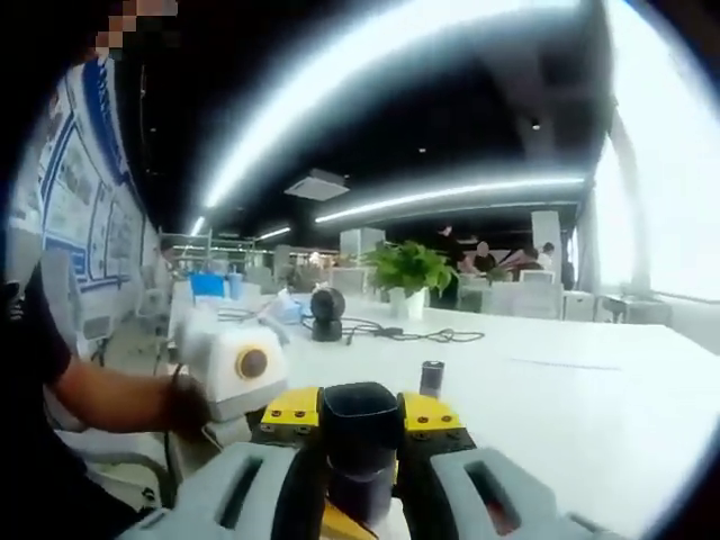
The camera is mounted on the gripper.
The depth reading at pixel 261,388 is 150 mm.
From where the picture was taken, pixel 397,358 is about 502 mm away.
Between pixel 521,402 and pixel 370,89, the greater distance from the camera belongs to pixel 370,89.
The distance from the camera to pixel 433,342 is 629 mm.
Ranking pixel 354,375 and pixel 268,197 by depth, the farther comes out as pixel 268,197.
